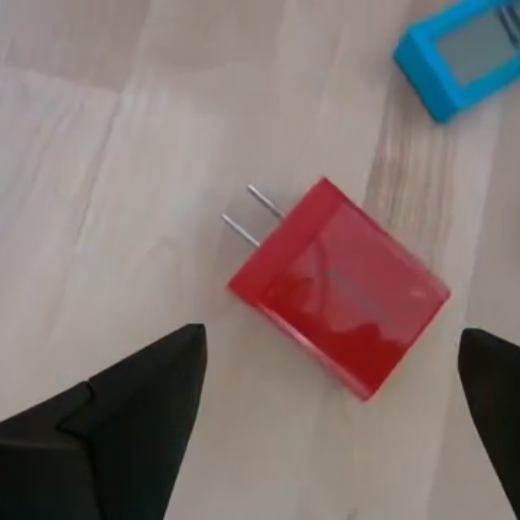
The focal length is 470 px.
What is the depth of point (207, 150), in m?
0.168
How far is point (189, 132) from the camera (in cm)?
16.8
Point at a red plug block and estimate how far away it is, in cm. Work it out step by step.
Pixel: (340, 286)
Opposite edges: (280, 327), (371, 217)
Apparent size = √((371 - 280)² + (327 - 217)²) = 143 px
Physical size ≈ 4.4 cm
Distance from the camera = focal length · physical size / apparent size = 470 · 4.4 / 143 = 14.5 cm
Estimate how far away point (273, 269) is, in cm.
14.0
